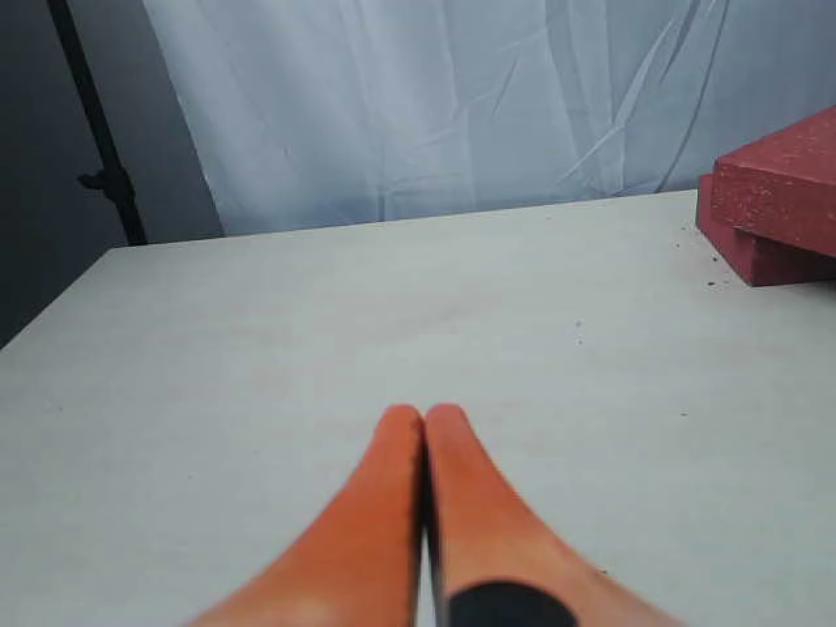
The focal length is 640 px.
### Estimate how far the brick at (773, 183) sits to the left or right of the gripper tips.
Close to 0.248 m right.

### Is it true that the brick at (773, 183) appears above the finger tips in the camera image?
Yes.

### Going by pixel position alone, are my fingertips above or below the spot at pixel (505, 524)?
The fingertips appear above the spot at pixel (505, 524) in the image.

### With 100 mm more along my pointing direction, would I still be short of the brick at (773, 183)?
Yes.

